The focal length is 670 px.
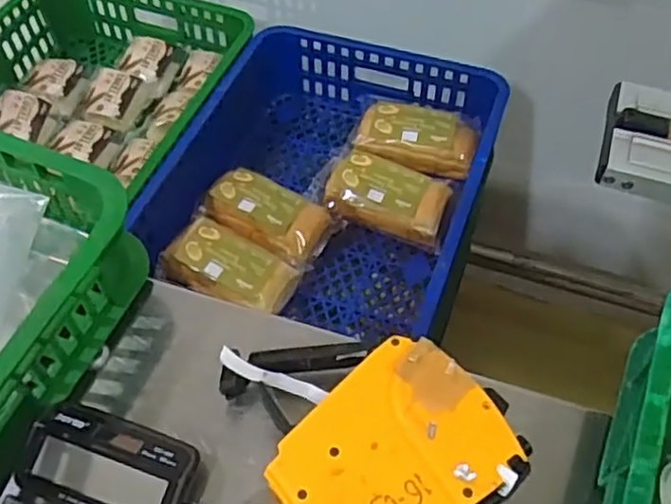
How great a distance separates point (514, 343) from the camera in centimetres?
143.1

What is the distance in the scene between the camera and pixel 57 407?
1.604 feet

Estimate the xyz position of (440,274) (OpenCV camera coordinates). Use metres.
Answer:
(0.128, 0.027, 0.826)

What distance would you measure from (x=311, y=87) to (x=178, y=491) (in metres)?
0.851

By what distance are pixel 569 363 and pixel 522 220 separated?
1.050 feet

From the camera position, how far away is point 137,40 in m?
1.213

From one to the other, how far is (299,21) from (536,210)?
70.3 cm

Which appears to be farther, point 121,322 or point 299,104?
point 299,104

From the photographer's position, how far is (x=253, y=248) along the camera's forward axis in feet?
3.126

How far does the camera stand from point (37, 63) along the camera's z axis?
1.199 meters

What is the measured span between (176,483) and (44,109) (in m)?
0.868

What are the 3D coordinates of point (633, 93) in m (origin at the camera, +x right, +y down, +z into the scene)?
(0.231, -0.123, 0.522)

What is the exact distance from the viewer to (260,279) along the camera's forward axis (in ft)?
3.006

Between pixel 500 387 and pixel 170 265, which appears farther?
pixel 170 265

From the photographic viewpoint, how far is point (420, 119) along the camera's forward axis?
1.076m

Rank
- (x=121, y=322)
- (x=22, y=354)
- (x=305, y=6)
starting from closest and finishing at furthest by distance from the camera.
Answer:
(x=22, y=354), (x=121, y=322), (x=305, y=6)

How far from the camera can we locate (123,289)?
53.8 cm

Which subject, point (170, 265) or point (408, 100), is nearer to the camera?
point (170, 265)

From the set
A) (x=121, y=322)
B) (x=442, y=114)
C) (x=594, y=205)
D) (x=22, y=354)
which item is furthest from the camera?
(x=594, y=205)

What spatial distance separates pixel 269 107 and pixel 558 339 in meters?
0.751

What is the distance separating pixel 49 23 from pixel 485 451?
1.112m

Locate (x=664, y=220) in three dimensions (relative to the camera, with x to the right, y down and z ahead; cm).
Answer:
(67.9, -6.6, 139.2)

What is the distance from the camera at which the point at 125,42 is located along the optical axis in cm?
125.9
